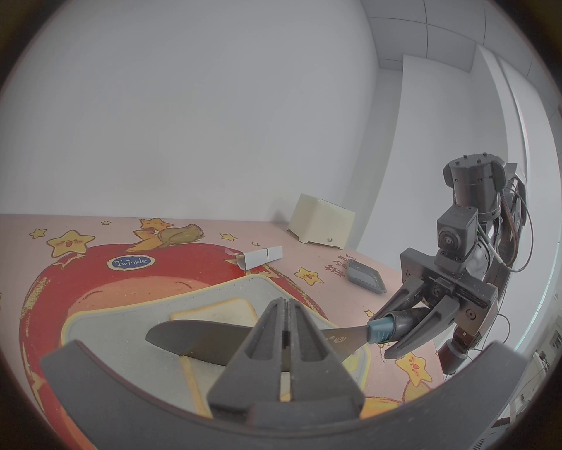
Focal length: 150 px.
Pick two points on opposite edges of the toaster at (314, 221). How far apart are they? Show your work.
Real size ~ 24.0 cm
Endpoints: (292, 213), (349, 234)
Size in the image = sqrt((349 - 292)**2 + (234 - 213)**2) = 61 px
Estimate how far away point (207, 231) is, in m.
0.333
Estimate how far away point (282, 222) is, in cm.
71.2
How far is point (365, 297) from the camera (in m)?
0.269
